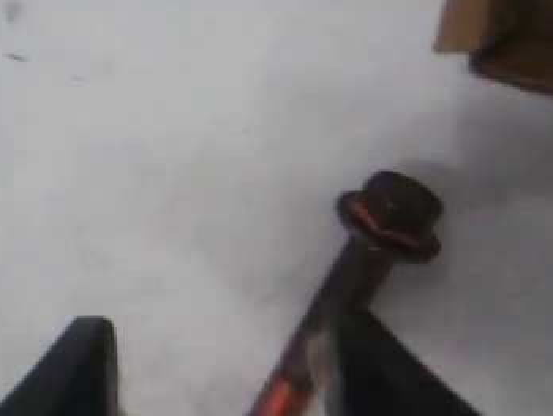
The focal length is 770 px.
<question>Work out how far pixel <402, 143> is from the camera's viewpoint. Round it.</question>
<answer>About 0.14m.</answer>
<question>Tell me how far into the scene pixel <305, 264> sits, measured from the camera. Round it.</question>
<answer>The depth is 0.15m.</answer>
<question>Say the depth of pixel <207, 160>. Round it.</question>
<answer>Around 0.15m.</answer>
